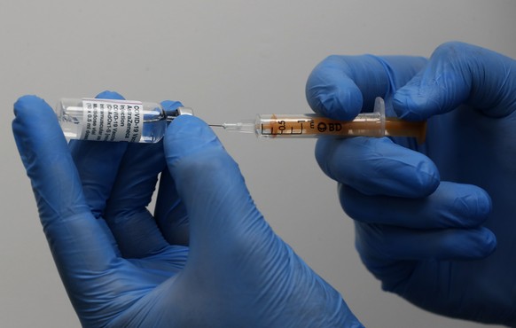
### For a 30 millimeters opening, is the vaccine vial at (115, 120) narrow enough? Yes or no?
Yes

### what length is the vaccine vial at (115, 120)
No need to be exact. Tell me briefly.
Somewhere around 53 millimeters.

